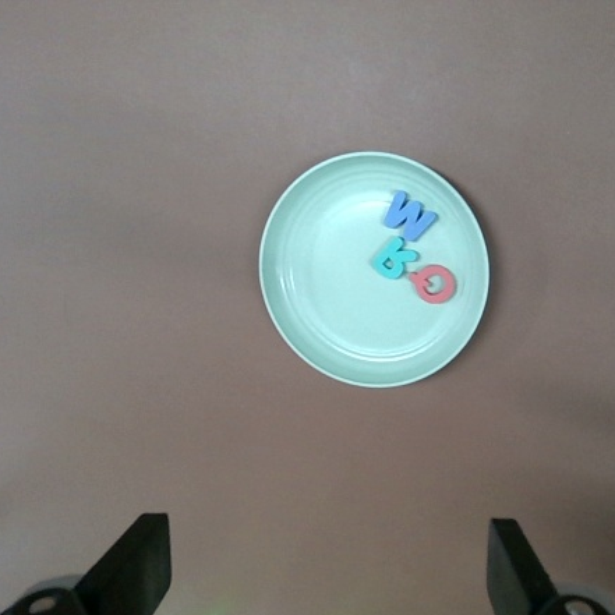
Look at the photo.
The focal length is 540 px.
you're the gripper. is the mint green plate at <361, 327> less than 60 cm from your fingertips? Reply YES or NO.
YES

